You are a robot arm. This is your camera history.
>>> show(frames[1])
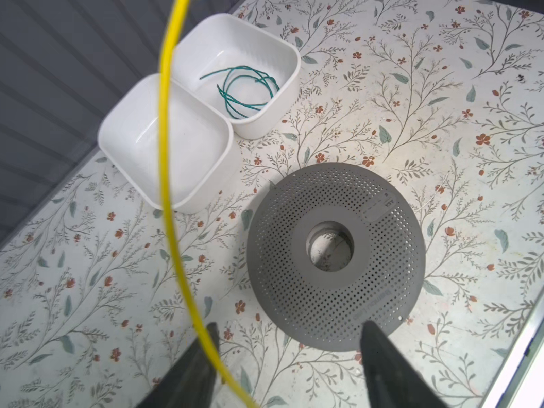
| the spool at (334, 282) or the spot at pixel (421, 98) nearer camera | The spool at (334, 282) |
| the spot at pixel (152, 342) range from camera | 35 centimetres |
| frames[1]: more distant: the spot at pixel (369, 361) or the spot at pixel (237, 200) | The spot at pixel (237, 200) |
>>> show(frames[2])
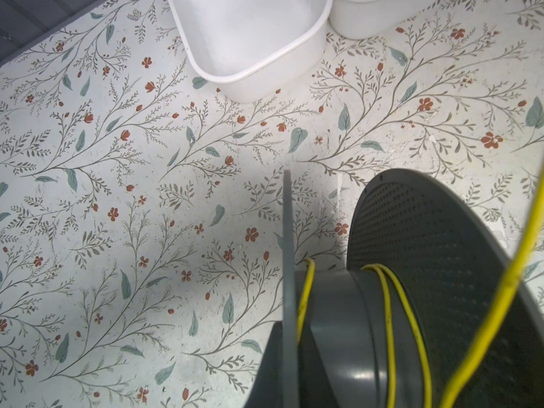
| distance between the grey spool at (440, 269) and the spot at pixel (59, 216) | 45 centimetres |
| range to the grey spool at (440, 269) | 9 centimetres |
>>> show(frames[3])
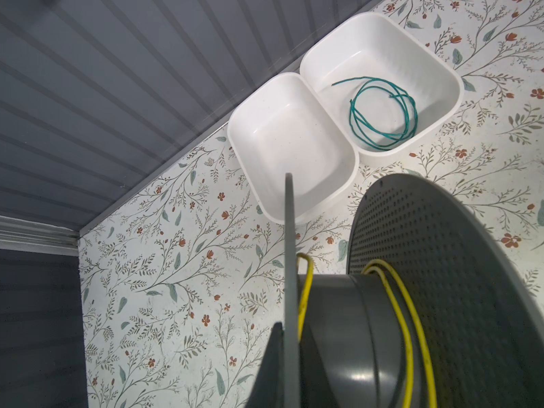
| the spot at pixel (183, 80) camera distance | 47 centimetres |
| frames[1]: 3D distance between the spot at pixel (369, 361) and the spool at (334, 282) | 17 centimetres |
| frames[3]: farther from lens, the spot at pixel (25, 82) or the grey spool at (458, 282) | The spot at pixel (25, 82) |
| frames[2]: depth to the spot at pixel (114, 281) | 31 centimetres |
